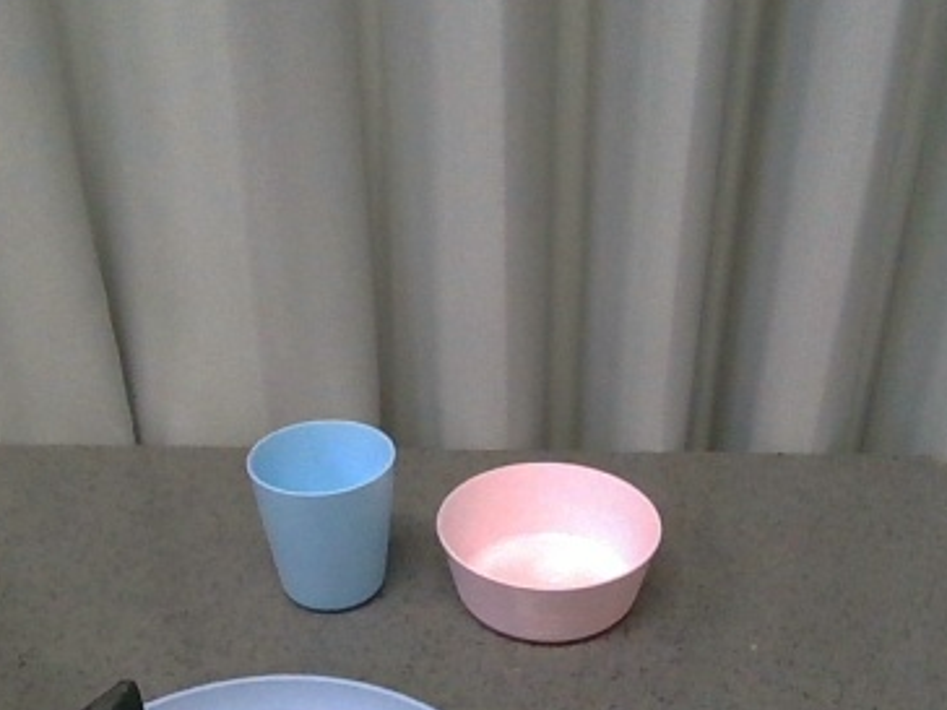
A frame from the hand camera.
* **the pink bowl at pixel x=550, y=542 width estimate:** 0.113 meters
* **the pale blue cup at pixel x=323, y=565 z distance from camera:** 0.541 meters
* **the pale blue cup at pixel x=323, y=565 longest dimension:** 0.105 meters
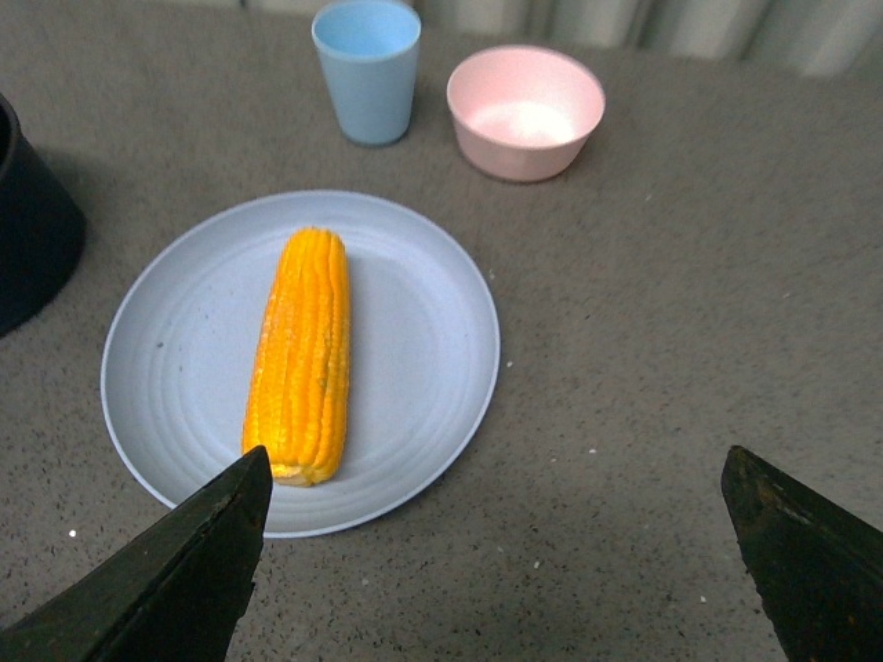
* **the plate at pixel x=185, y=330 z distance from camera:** 0.339 meters
